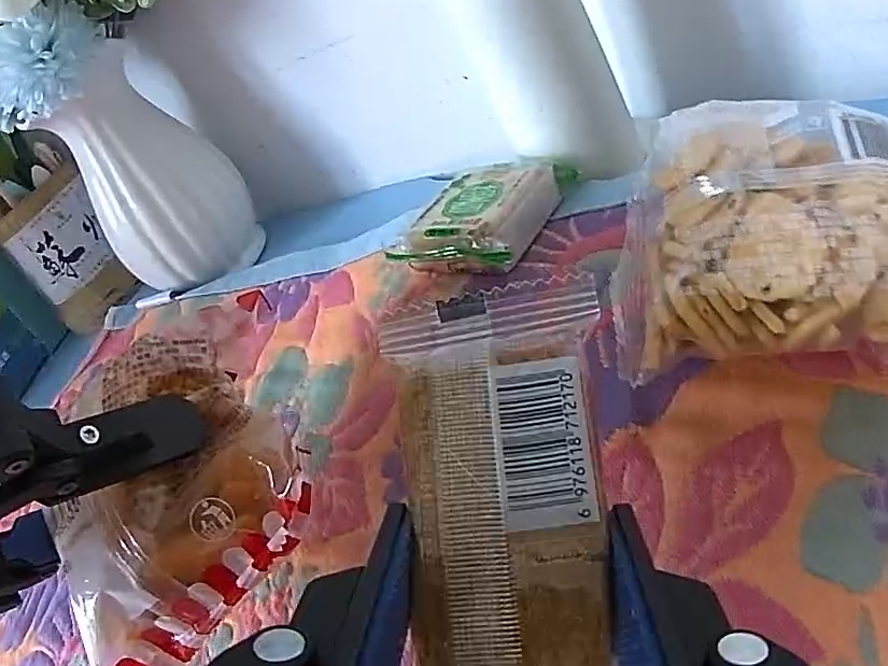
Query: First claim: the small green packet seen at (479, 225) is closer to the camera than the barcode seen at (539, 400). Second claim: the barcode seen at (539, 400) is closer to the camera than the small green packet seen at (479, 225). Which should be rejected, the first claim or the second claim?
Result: the first claim
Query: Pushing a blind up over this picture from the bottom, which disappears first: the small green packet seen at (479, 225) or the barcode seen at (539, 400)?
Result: the barcode
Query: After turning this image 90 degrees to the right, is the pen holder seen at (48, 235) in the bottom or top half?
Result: top
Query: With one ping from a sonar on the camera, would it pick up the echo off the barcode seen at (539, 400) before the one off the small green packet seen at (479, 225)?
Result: yes
